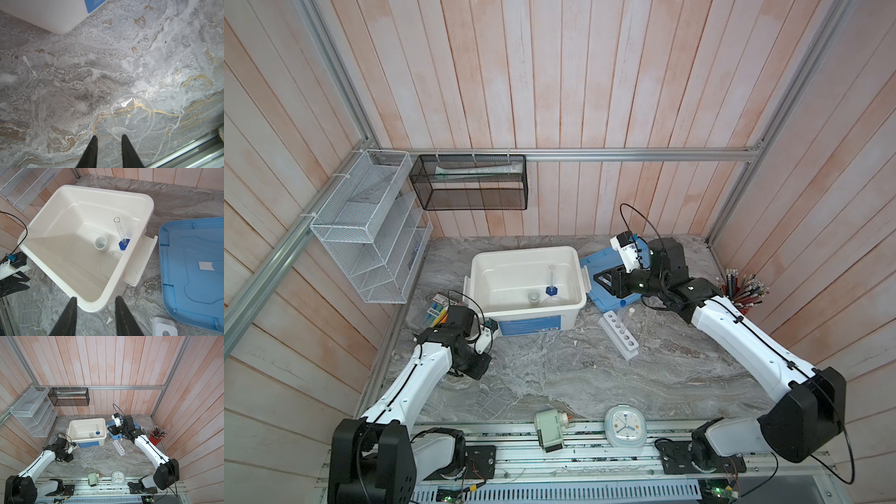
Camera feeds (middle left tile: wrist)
- side shift to align with the flat plastic lid at 219,268: right by 11 inches
- gripper advance to level with the flat plastic lid at 219,268: 6 inches
